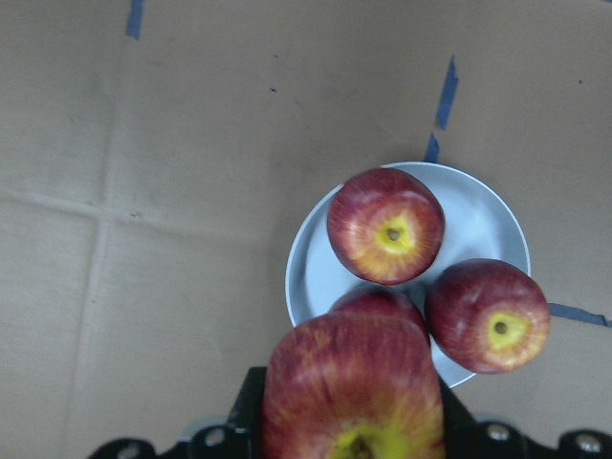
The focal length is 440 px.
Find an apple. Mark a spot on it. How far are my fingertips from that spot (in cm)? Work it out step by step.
Where the fingertips would meet: at (340, 390), depth ≈ 16.0 cm
Apple: at (488, 313), depth ≈ 28.2 cm
Ahead = object depth - fingertip depth = 28.2 - 16.0 = 12.2 cm
Right of the fingertips ≈ 10.3 cm
Down from the fingertips ≈ -0.6 cm
Distance = sqrt(ahead^2 + right^2 + down^2) = sqrt(12.2^2 + 10.3^2 + (-0.6)^2) = 16.0 cm
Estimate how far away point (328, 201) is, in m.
0.326
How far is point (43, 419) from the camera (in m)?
0.375
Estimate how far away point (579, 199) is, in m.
0.344
